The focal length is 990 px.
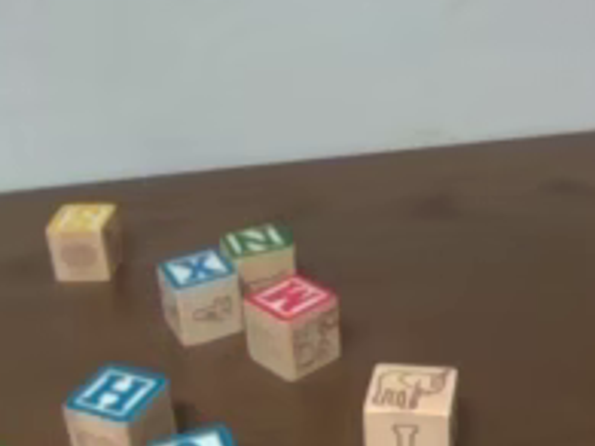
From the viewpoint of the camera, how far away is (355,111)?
24.52 inches

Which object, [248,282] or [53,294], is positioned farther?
[53,294]

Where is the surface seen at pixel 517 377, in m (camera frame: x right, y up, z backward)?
(0.090, -0.064, -0.409)

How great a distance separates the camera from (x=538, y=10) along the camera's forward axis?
605mm

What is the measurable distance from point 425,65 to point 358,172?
0.249 ft

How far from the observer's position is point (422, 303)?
467 millimetres

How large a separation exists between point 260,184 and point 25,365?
0.21 metres

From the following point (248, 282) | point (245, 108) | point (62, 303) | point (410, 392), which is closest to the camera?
point (410, 392)

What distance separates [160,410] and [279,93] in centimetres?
29.3

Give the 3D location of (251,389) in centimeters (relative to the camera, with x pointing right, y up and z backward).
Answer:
(-2.0, -7.1, -41.4)

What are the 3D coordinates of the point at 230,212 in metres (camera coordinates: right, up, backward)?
(-0.039, 0.005, -0.572)

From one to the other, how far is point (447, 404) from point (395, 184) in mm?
253

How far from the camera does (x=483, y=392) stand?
40.2 centimetres

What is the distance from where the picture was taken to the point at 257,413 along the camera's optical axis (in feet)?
1.31

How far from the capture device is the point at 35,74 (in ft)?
1.95

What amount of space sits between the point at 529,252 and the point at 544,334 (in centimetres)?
7.7

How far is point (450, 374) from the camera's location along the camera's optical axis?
35.9cm

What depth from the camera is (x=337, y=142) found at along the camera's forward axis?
631 mm

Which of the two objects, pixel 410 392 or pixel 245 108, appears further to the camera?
pixel 245 108

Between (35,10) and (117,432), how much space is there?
1.030ft

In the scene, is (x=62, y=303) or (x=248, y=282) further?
(x=62, y=303)

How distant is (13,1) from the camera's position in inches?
22.74

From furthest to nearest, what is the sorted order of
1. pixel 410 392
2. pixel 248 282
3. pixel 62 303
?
pixel 62 303
pixel 248 282
pixel 410 392
